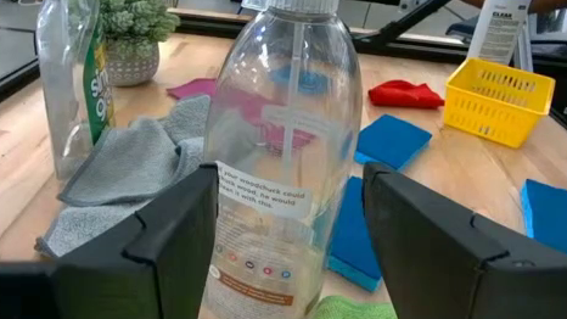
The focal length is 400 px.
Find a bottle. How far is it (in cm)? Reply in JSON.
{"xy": [506, 3], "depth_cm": 58.3}
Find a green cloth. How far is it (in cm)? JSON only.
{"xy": [333, 306], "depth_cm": 25.7}
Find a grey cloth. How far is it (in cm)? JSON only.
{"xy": [147, 155], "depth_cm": 36.0}
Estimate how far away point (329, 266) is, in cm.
29.3
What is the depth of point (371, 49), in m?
0.749
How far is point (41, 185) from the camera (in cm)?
34.9
